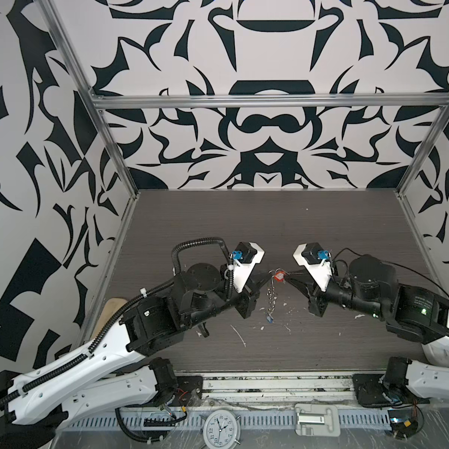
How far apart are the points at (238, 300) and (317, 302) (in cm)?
14.7
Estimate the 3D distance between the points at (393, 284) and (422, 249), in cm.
78.8
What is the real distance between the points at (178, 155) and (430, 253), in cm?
105.7
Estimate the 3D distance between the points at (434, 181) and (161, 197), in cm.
108.9
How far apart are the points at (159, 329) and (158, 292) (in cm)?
7.2
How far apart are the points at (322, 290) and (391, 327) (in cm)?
12.7
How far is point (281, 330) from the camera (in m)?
0.858
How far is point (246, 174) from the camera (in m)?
1.220
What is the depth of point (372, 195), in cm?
124.4
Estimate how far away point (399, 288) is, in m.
0.489
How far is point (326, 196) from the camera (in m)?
1.249
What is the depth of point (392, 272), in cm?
43.7
